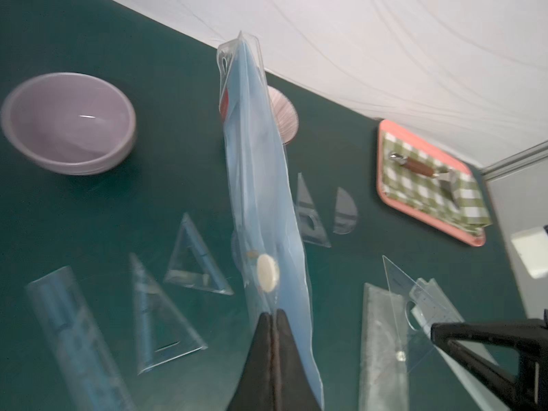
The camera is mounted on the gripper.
> How far off is the spot at pixel x=224, y=28 from whoever took this picture?
about 0.415 meters
> Tell me by how much the spot at pixel x=530, y=311 is farther from the camera than the spot at pixel x=151, y=185.
about 0.224 meters
> Roughly how far is the spot at pixel x=530, y=311 from the spot at pixel x=224, y=28 in the actual scene?
about 0.869 meters
